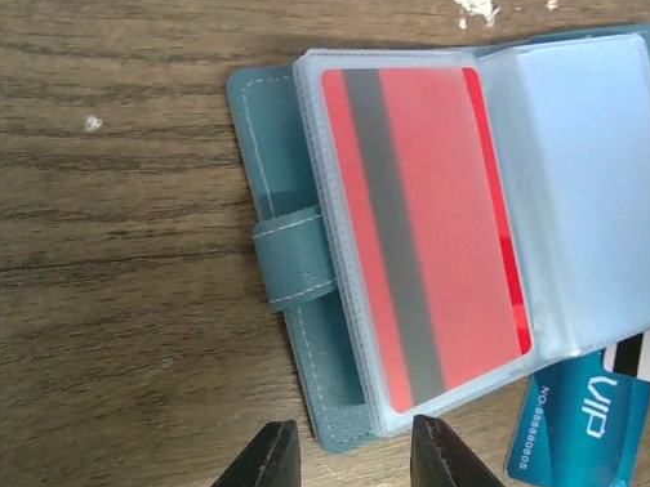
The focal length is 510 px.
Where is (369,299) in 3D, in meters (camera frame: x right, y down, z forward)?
(0.011, 0.014, 0.122)

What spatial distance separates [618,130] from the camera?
15.9 cm

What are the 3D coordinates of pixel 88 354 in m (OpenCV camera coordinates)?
(-0.056, 0.026, 0.120)

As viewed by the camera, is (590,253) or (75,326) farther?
(590,253)

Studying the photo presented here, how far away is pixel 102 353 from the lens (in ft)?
0.398

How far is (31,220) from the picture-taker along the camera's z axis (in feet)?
0.392

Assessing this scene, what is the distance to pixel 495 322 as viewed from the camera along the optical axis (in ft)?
0.458

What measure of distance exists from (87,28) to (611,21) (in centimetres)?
17.4

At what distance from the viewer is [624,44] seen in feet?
0.539

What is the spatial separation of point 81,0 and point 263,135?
0.053 meters

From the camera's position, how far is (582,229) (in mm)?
151

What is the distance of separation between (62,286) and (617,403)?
0.176m

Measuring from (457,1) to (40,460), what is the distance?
172 mm

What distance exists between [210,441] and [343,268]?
0.056 meters

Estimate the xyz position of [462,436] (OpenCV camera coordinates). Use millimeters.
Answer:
(42, 59, 149)

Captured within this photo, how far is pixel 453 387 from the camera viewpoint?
0.428ft

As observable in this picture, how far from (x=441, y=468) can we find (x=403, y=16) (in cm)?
13.2

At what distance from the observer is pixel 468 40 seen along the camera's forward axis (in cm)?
16.1

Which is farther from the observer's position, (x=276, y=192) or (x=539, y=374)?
(x=539, y=374)

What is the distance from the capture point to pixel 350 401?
0.134 metres
